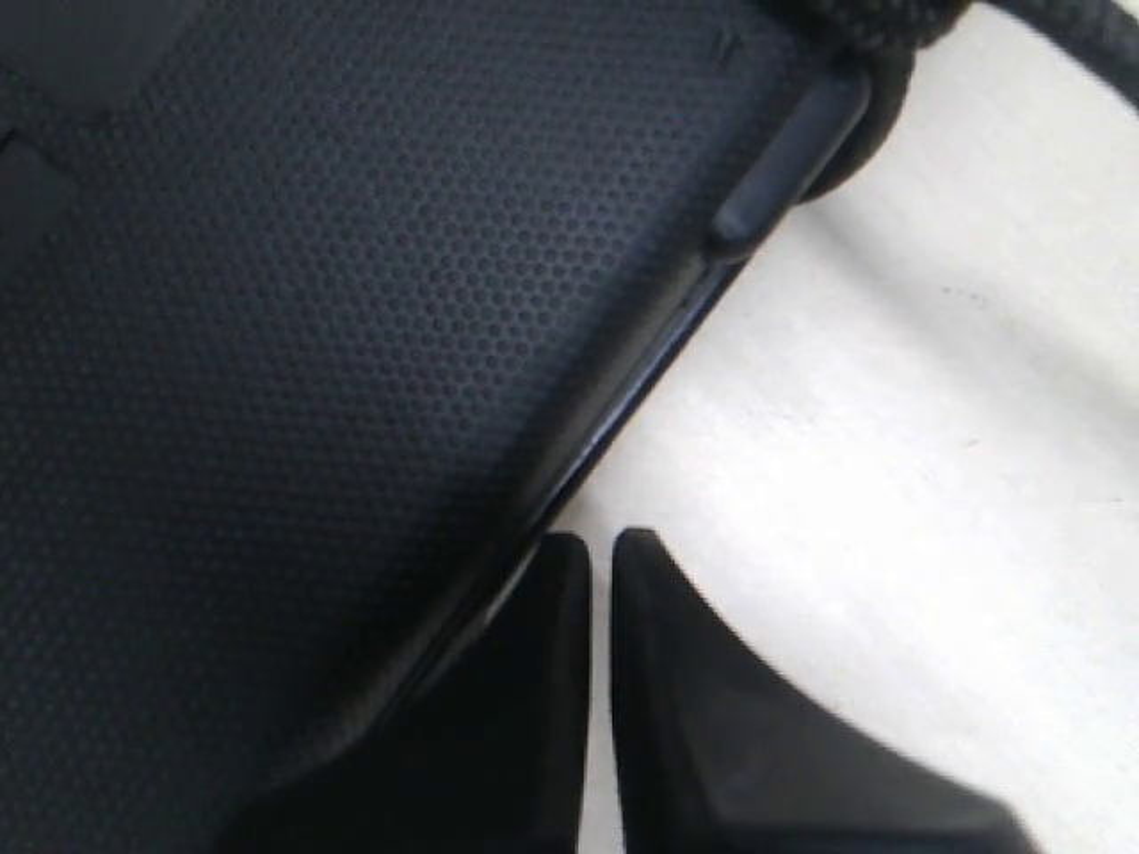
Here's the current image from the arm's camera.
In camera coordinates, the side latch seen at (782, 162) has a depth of 10.5 centimeters.
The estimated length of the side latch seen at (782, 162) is 2.9 centimeters.
